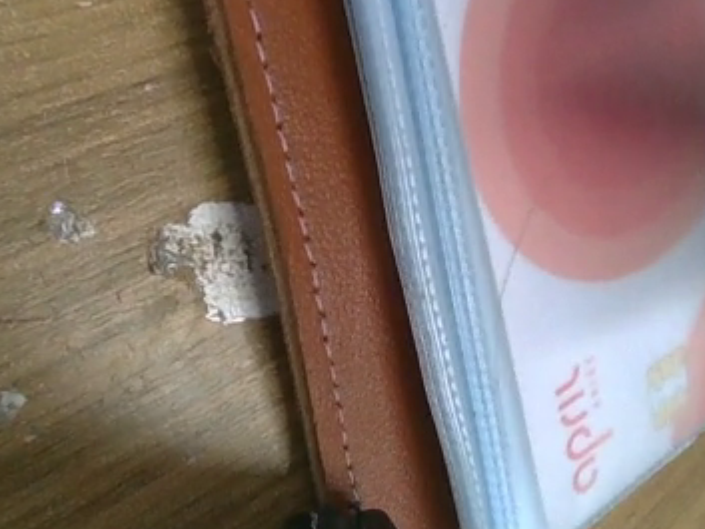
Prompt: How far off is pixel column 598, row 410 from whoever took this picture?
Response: 0.107 m.

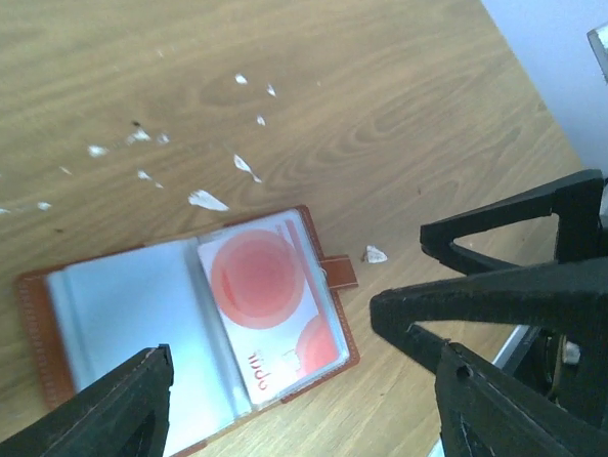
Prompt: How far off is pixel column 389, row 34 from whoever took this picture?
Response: 0.356 m.

